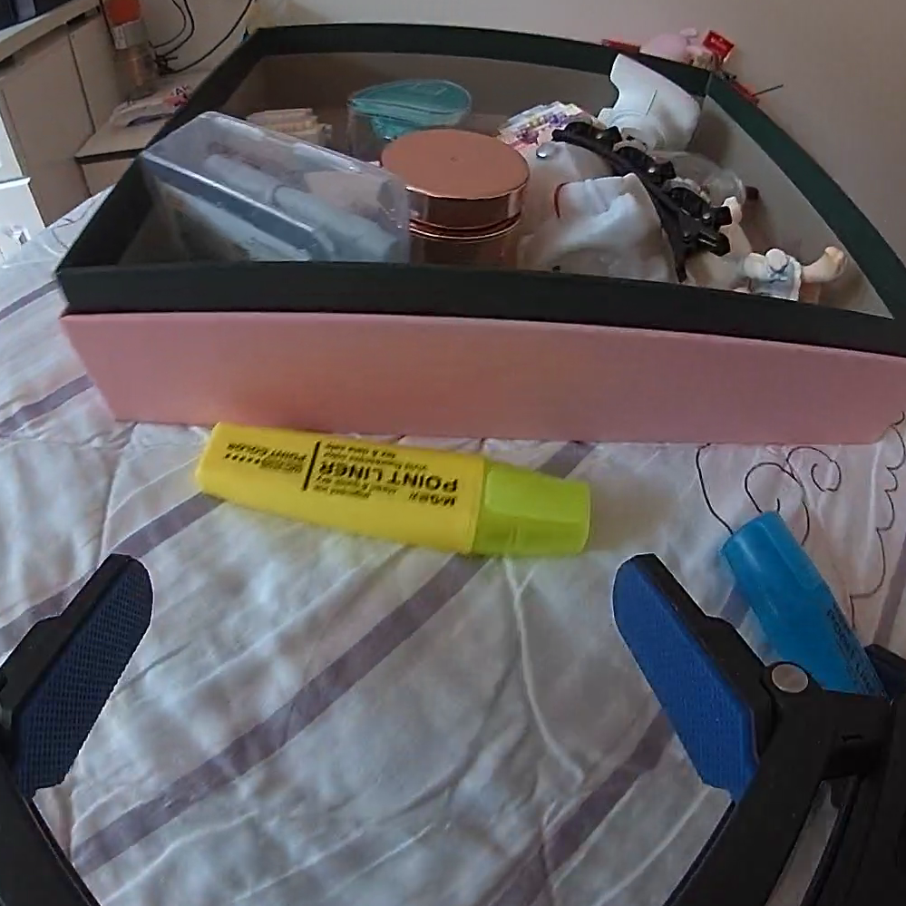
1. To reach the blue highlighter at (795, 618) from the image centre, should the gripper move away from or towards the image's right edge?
towards
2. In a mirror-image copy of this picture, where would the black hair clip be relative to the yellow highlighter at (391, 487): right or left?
left
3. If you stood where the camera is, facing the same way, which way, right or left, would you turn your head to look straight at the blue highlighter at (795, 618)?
right
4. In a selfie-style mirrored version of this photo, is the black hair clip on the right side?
no
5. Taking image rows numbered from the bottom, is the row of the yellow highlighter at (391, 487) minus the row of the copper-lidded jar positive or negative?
negative
